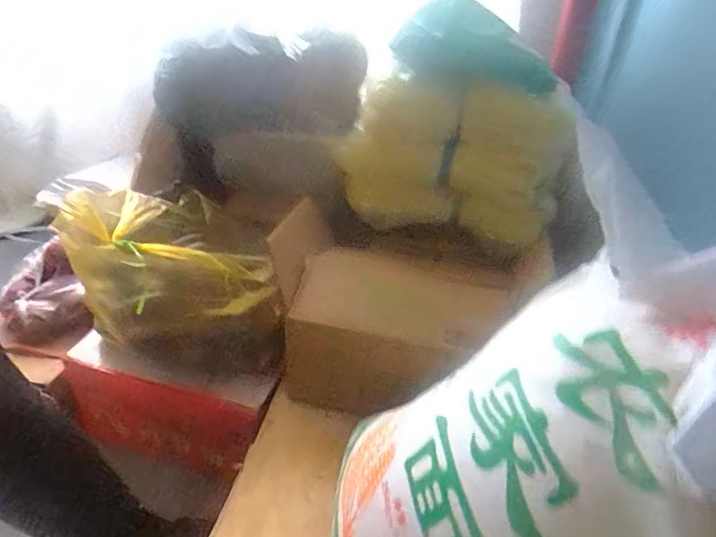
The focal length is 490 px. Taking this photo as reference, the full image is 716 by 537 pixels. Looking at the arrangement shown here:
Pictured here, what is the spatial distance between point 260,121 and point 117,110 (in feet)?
2.346

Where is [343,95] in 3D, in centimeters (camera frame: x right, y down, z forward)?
(-2.9, -34.5, 97.2)

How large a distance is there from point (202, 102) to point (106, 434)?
2.443ft

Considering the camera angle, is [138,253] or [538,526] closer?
[538,526]

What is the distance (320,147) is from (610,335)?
0.766 meters

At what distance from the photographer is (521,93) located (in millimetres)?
878

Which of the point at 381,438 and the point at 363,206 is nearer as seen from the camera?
the point at 381,438

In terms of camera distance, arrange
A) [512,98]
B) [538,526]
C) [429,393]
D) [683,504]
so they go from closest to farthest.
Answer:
[683,504], [538,526], [429,393], [512,98]

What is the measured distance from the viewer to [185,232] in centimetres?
104.2

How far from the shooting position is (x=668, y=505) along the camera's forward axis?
1.059 ft

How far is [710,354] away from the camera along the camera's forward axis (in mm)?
324

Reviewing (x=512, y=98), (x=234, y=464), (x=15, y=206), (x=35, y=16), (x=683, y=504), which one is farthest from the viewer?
(x=15, y=206)

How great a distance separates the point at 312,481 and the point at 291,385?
18.0 centimetres

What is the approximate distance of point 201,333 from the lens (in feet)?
2.847

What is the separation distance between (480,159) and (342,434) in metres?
0.575

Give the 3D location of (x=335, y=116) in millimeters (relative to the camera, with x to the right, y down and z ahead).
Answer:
(-47, -312, 1000)

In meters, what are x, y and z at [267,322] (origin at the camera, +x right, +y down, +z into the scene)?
(-0.169, 0.102, 0.909)

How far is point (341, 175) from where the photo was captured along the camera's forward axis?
1.045 m

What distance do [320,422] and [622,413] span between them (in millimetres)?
582

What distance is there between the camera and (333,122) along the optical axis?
1007 millimetres

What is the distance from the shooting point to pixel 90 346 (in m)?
0.976

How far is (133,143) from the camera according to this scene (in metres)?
1.594

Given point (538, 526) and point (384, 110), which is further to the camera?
point (384, 110)
